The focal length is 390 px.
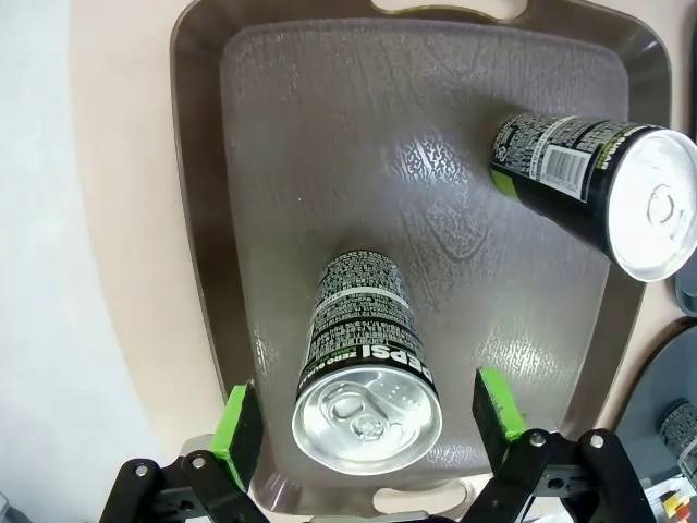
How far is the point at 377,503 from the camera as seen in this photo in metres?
0.32

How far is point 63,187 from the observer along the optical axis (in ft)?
0.67

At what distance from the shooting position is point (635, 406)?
30.2 cm

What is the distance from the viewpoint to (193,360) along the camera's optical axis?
0.859 ft

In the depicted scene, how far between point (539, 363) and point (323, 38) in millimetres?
260

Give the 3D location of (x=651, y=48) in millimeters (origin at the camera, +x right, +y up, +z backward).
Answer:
(178, 141, -157)

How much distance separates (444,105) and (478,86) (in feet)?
0.07

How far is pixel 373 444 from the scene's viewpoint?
133 millimetres

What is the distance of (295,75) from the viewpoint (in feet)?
0.61

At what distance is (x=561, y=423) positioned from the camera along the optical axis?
300mm

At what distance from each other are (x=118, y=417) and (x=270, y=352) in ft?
0.57

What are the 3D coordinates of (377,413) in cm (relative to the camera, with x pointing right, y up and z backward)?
(0.7, -4.4, -12.7)

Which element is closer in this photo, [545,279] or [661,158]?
[661,158]

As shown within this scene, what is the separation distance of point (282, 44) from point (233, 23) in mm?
29

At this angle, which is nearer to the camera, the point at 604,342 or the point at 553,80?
the point at 553,80

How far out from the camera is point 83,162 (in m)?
0.20

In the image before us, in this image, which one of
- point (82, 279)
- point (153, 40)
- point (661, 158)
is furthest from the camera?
point (82, 279)

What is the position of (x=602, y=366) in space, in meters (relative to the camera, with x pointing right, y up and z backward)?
(0.190, -0.065, -0.257)

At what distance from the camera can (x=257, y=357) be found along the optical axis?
0.26 m

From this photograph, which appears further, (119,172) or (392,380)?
(119,172)

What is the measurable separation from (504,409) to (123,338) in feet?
0.85

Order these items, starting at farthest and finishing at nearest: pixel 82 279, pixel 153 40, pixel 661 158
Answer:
pixel 82 279 → pixel 153 40 → pixel 661 158

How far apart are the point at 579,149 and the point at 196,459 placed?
15.3 cm
